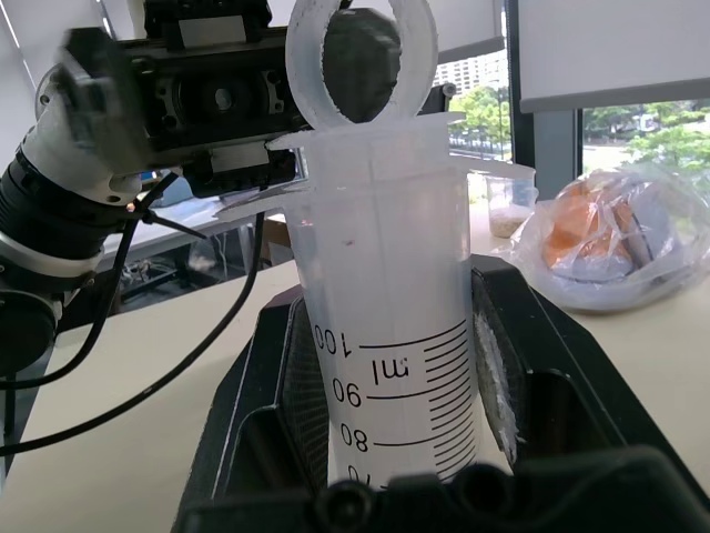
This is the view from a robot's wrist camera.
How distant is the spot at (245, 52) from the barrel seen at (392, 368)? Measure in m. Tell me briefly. 0.104m
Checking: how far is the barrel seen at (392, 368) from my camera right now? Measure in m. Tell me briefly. It's 0.077m away.
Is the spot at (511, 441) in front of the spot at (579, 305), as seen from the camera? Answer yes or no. Yes.
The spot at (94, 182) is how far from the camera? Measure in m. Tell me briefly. The depth is 0.218m.
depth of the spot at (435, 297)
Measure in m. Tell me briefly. Approximately 0.076m.
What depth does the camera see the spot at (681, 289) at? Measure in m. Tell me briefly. Maybe 0.421m.
